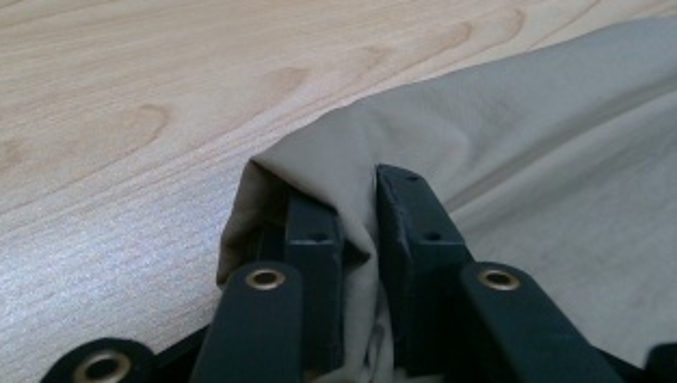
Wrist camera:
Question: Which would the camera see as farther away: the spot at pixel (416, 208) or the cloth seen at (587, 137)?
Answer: I think the cloth seen at (587, 137).

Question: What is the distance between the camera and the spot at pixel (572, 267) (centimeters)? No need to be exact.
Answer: Depth: 15 centimeters.

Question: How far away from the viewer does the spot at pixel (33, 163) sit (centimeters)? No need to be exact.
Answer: It's 12 centimeters away.

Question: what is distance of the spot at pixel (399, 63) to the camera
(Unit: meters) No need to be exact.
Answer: I'd say 0.18 meters.

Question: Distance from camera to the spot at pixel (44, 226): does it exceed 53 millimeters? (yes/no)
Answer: Yes

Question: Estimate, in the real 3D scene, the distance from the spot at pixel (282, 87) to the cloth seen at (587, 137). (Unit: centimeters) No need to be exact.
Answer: roughly 11 centimeters

